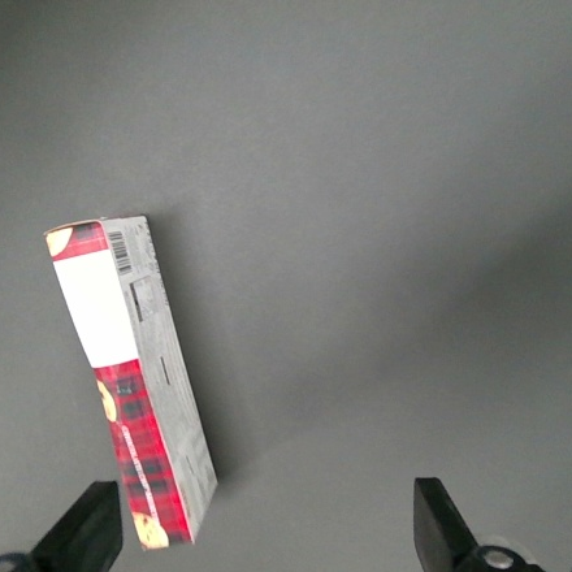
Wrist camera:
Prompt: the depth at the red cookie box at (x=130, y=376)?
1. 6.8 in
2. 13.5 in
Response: 2

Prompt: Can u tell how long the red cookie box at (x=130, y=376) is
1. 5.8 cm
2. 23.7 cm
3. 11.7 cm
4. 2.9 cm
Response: 2

